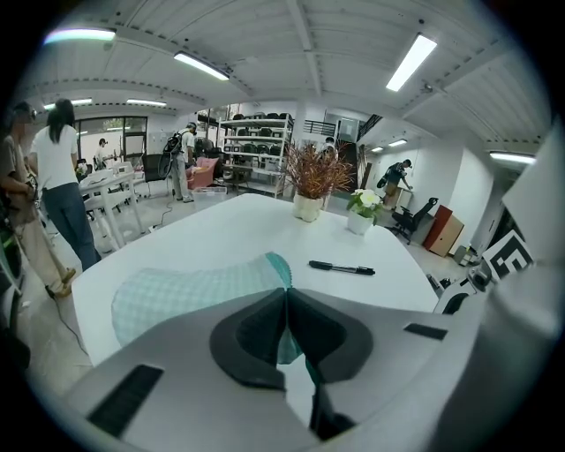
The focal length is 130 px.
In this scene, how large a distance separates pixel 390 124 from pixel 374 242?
497.9 centimetres

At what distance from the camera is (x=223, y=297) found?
0.16 metres

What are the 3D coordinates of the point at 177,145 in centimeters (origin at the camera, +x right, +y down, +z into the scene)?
(-192.3, -144.9, 182.6)

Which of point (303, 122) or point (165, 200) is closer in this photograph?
point (165, 200)

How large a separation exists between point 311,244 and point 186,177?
9.302ft

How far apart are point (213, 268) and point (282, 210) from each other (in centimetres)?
34.8

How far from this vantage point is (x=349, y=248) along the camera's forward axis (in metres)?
0.34

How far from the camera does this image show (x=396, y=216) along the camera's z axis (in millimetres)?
2197

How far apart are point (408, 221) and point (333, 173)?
2640 millimetres

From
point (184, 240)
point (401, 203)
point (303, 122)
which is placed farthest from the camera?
point (401, 203)

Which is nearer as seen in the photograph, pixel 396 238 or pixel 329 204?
pixel 396 238

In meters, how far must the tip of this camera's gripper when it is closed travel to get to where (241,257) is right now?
0.17

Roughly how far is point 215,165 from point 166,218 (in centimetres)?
167.7

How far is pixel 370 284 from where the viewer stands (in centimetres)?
22.7

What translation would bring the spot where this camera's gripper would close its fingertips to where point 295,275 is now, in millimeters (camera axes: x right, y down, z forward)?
(13, 39, 121)

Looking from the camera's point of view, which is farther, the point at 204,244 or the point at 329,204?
the point at 329,204

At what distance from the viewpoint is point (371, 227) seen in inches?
19.62

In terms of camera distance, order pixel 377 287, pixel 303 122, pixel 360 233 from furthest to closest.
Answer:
pixel 303 122 > pixel 360 233 > pixel 377 287

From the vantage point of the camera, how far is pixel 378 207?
36.9 centimetres

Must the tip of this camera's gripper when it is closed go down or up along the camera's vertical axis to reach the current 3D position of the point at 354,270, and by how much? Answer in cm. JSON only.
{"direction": "down", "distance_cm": 4.2}

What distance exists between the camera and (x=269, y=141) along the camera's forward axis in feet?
10.04

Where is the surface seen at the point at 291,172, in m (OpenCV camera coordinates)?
(0.025, -0.161, 0.393)

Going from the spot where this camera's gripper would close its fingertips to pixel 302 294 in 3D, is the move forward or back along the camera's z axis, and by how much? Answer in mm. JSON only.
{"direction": "back", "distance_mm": 20}

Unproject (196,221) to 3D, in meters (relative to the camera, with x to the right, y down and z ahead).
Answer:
(-0.252, -0.011, 0.345)

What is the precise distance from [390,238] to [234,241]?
1.796 feet

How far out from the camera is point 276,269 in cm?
23.6

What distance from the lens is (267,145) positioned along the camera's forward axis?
3101 millimetres
